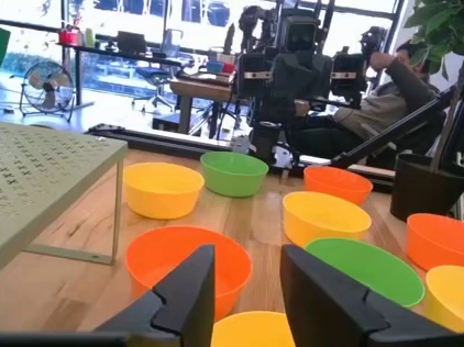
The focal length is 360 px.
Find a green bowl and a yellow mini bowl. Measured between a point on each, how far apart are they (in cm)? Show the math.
Green bowl: at (233, 163), depth: about 67.5 cm
Yellow mini bowl: at (333, 217), depth: about 53.2 cm
Gap across the image: about 17.3 cm
Depth gap = 67.5 - 53.2 = 14.3 cm
Straight-line distance = sqrt(gap across the image^2 + depth gap^2) = sqrt(17.3^2 + 14.3^2) = 22.4 cm
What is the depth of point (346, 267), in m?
0.41
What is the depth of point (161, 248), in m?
0.38
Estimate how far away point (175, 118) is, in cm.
296.9
